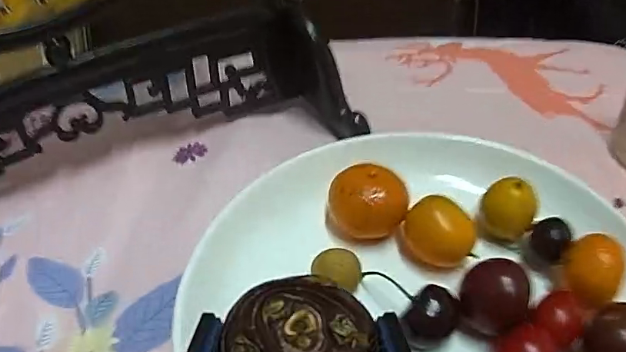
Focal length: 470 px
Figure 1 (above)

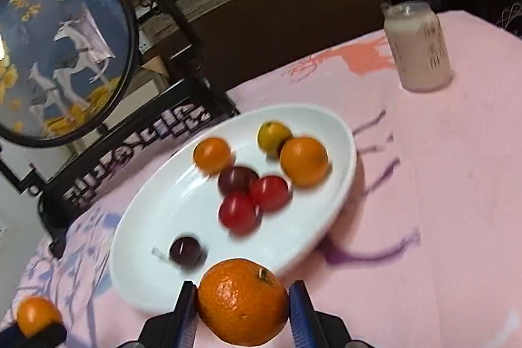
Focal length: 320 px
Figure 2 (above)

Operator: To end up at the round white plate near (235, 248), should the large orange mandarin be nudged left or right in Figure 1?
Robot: left
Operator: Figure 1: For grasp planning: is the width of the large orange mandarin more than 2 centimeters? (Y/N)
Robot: Y
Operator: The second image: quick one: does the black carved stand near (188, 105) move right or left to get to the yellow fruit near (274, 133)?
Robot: right
